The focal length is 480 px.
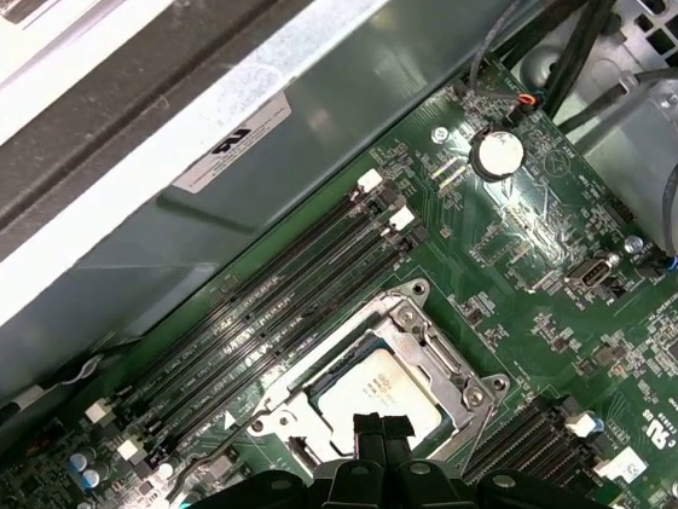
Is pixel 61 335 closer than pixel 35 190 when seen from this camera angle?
No

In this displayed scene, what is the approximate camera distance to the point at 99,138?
6.5cm

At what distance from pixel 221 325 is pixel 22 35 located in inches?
7.03

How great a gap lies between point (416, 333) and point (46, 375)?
14.5cm

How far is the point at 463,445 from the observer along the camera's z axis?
21.0 centimetres

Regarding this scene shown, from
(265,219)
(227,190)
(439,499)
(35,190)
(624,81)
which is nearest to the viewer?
(35,190)

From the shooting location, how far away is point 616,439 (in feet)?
0.693

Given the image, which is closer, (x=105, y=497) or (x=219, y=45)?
(x=219, y=45)

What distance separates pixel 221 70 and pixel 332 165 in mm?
142

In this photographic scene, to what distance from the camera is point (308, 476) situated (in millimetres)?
209

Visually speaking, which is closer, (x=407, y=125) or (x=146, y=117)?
(x=146, y=117)

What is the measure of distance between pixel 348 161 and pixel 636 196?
0.463 ft

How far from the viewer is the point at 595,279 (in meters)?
0.201

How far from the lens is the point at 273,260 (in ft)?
0.693

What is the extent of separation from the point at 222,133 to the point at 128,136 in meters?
0.013

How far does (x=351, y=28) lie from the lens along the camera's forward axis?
0.067 meters

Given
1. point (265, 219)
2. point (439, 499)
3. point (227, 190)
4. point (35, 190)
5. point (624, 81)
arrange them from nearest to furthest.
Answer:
point (35, 190) → point (439, 499) → point (227, 190) → point (265, 219) → point (624, 81)

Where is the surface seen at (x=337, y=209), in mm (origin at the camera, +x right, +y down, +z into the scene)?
(0, -20, 210)

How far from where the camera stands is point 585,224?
213mm

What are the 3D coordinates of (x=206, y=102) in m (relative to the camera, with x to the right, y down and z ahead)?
(-0.018, -0.021, 0.066)

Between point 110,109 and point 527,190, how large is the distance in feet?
0.620

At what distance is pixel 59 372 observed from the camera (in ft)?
0.607

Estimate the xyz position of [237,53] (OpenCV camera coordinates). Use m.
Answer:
(-0.014, -0.028, 0.066)
